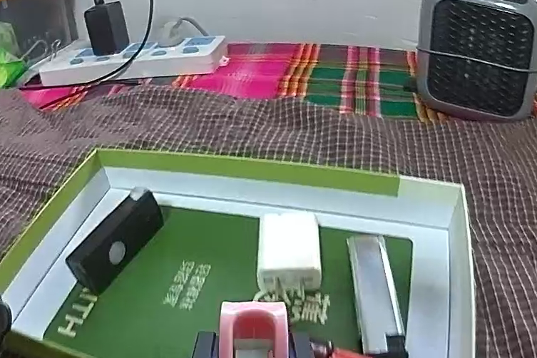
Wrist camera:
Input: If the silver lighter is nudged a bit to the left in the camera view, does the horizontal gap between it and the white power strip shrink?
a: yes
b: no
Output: a
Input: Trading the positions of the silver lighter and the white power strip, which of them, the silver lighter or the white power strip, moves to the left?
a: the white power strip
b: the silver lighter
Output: b
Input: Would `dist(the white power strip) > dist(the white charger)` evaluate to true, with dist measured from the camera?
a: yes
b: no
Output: a
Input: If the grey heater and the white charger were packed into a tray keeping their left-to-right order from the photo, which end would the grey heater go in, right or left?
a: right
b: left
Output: a
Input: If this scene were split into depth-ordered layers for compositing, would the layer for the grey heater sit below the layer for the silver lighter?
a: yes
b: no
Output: a
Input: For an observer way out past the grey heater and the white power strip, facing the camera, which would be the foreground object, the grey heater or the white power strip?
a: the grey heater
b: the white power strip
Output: b
